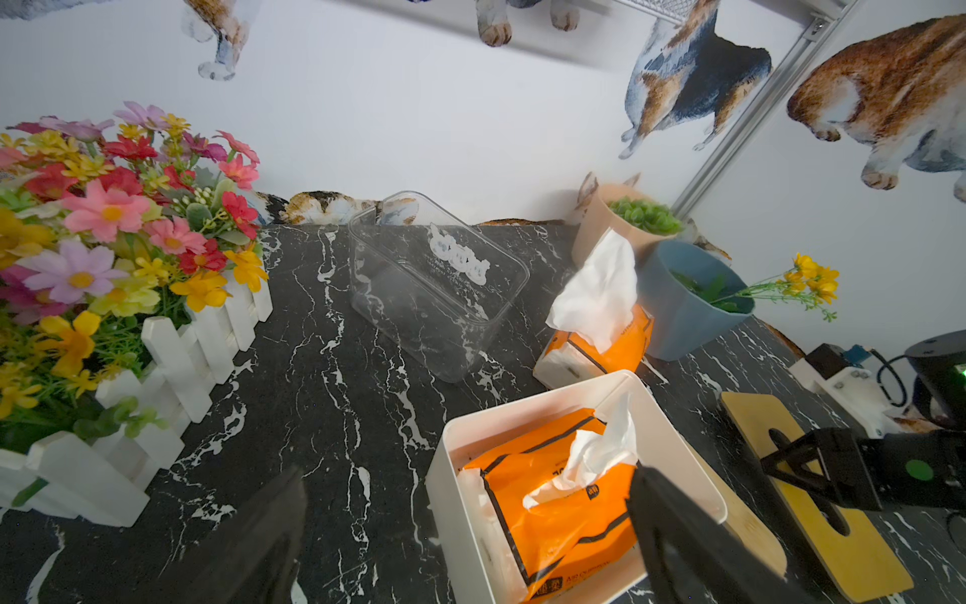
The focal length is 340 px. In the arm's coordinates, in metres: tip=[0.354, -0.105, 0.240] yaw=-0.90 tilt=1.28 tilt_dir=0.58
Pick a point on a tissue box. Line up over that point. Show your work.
Tissue box: at (474, 433)
Spot straight below the gripper: (386, 598)
Error right in the image ~ 0.048 m
Error up in the image ~ 0.091 m
Image right, in the arm's axes = (cos(yaw), sin(yaw)) = (cos(-0.90), sin(-0.90)) = (0.622, -0.783)
Image up, in the arm's axes = (-sin(yaw), cos(yaw)) = (0.783, 0.622)
Move = error right * image right + error up * image up = 0.048 * (0.622, -0.783) + 0.091 * (0.783, 0.622) = (0.101, 0.019) m
New position = tip + move = (0.354, -0.105) + (0.101, 0.019) = (0.455, -0.086) m
Distance to move = sqrt(0.101**2 + 0.019**2) = 0.103 m
Lined up before moving (within 0.02 m)? 0.103 >= 0.02, so no
